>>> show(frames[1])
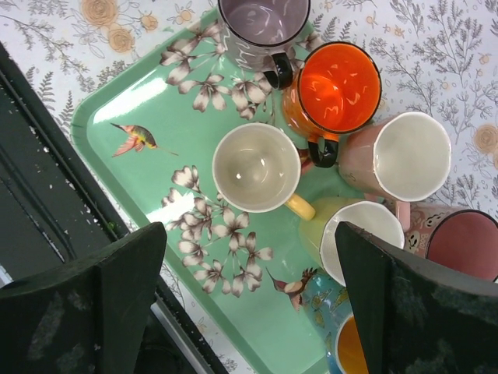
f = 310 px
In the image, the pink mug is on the right.
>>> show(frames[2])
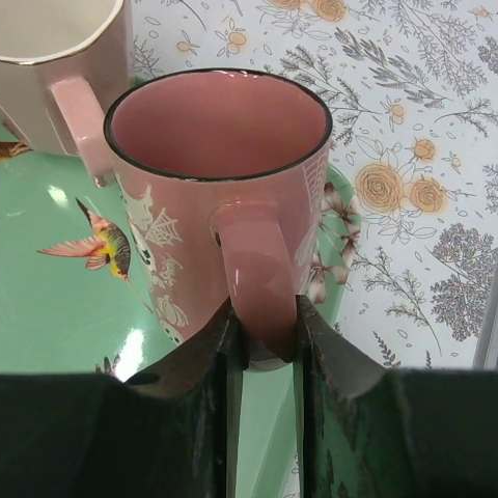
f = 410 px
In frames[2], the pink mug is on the left.
